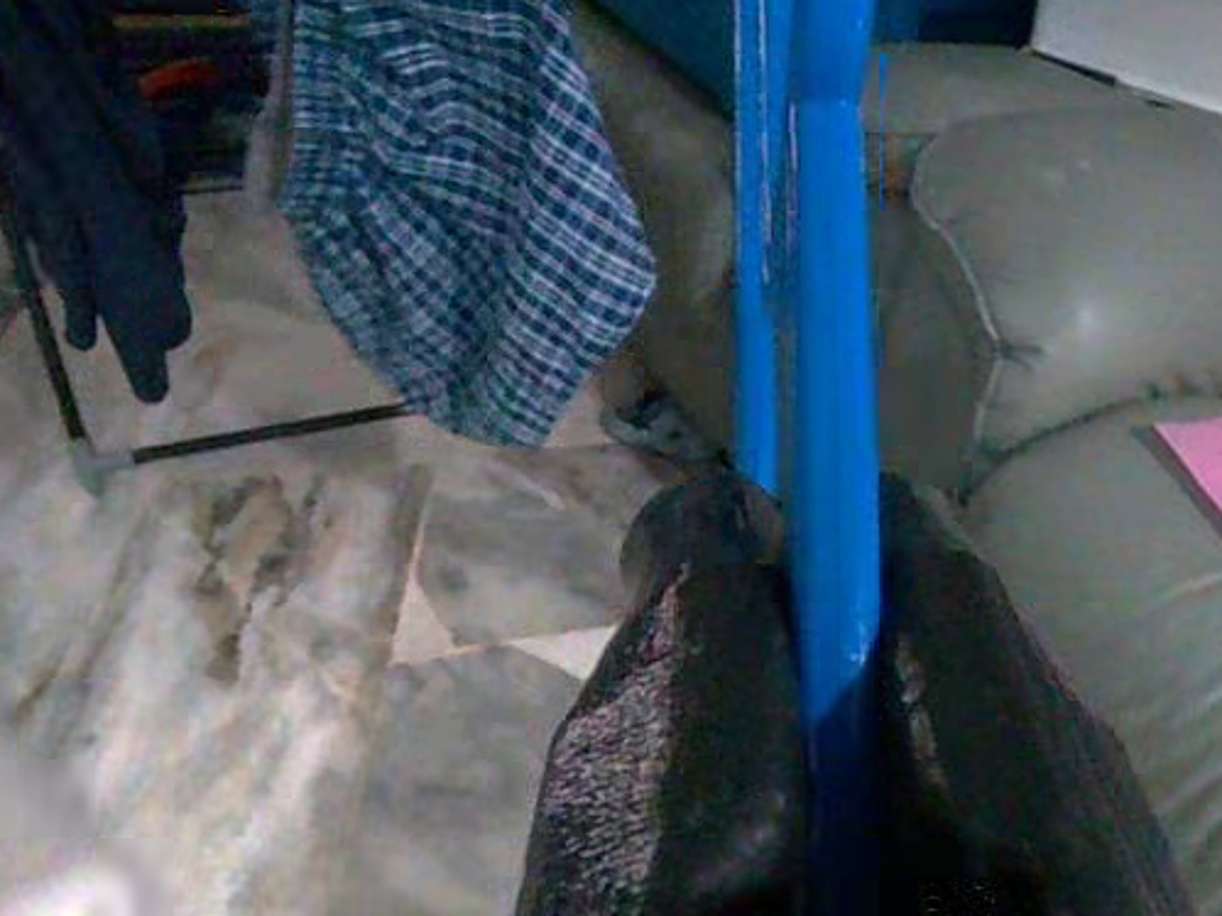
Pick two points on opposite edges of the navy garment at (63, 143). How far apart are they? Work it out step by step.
Real size: about 8.7 cm
Endpoints: (2, 164), (151, 115)
Apparent size = sqrt((151 - 2)^2 + (164 - 115)^2) = 157 px
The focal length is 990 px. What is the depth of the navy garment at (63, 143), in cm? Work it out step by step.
Distance = focal length * real size / apparent size = 990 * 8.7 / 157 = 54.9 cm
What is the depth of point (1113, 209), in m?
0.638
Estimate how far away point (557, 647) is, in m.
0.934
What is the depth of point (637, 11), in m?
1.006
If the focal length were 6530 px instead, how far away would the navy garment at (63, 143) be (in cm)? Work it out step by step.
Distance = focal length * real size / apparent size = 6530 * 8.7 / 157 = 361.9 cm
